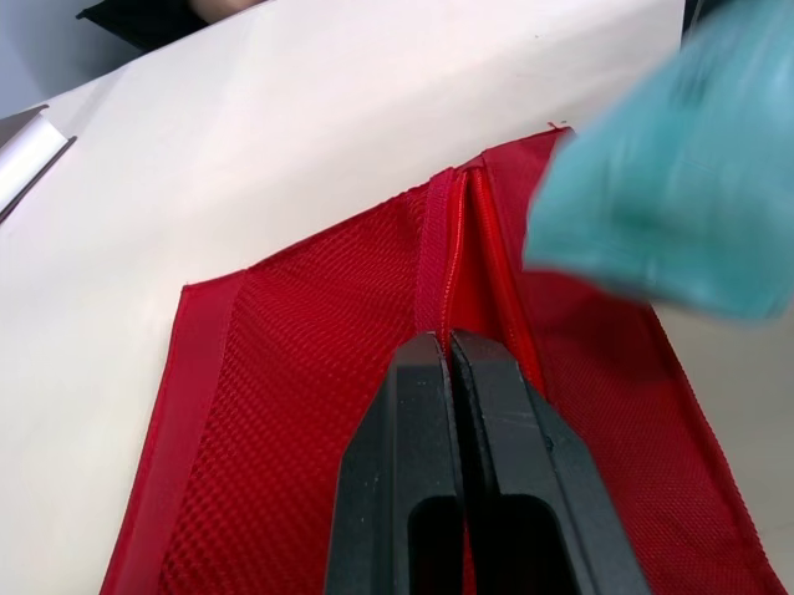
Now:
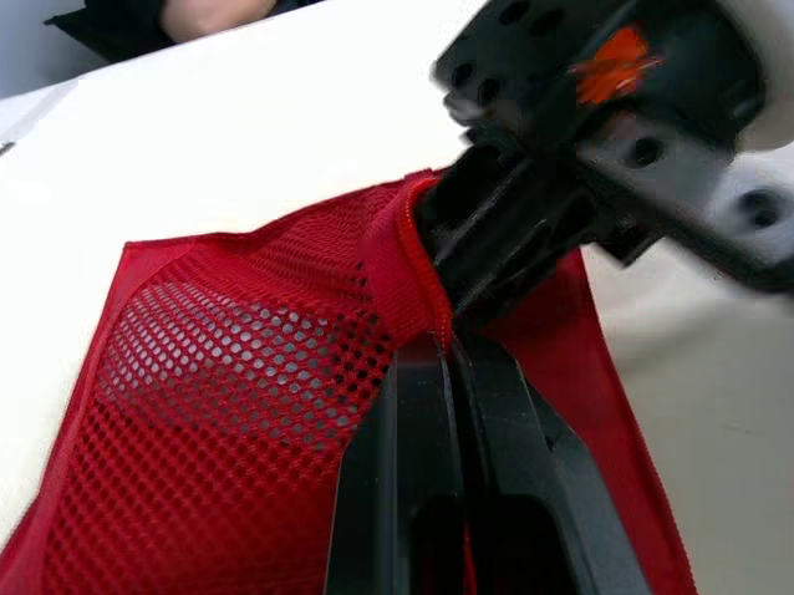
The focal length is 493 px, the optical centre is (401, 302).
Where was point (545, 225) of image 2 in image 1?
moved
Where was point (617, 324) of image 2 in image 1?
hidden
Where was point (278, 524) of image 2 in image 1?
hidden
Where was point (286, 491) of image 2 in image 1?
hidden
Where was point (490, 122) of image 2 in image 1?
moved
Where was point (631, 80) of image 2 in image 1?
moved
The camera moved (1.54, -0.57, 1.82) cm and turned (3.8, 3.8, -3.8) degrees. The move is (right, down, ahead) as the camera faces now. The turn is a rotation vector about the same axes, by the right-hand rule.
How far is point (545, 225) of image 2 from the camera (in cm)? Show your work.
Match in image 1: it moved, so can't triangulate
Estimated depth ≈ 9.9 cm
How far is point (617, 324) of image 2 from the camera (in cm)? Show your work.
Match in image 1: hidden, so can't triangulate
Estimated depth ≈ 14.8 cm
